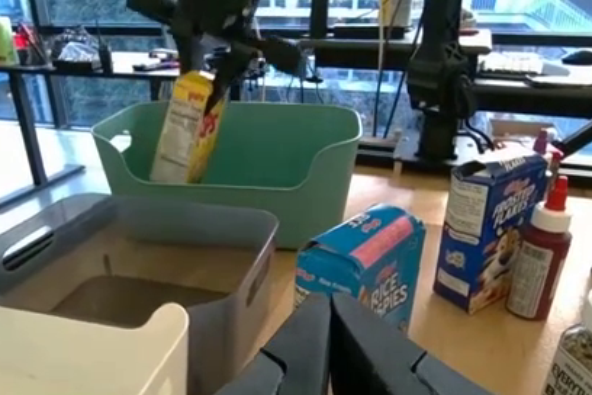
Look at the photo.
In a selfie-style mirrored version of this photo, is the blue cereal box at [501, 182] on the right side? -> no
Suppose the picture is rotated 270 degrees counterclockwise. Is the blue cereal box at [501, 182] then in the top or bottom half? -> bottom
